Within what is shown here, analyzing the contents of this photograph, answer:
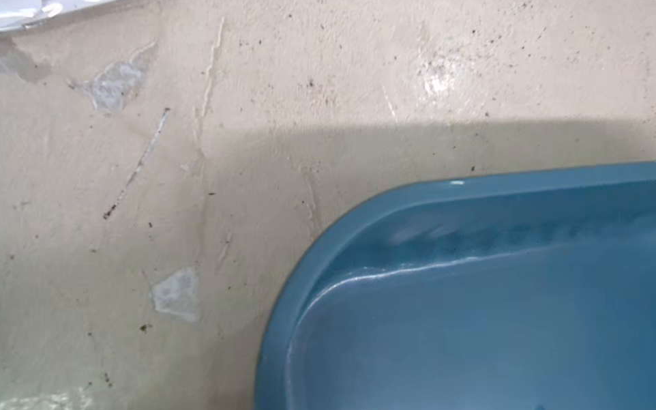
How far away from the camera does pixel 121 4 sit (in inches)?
6.39

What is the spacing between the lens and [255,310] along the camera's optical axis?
0.15m

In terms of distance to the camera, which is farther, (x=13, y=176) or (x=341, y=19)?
(x=341, y=19)

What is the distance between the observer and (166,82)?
0.16 meters

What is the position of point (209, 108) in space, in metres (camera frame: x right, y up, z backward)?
(-0.039, 0.029, -0.166)

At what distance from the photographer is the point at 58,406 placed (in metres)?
0.14

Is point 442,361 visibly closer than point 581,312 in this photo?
Yes

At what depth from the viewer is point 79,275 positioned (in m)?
0.14

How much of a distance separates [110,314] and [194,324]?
2.5 centimetres

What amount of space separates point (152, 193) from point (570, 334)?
0.17 meters

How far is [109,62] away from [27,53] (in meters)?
0.02

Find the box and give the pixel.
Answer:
(609, 178)

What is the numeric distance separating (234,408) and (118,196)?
0.241 ft

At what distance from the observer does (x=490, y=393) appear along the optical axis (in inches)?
6.70

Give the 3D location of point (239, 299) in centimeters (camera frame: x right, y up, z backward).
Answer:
(-2.9, -3.1, -15.4)

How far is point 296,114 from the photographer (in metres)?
0.17

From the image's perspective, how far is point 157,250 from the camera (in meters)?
0.15

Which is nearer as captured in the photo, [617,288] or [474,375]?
[474,375]
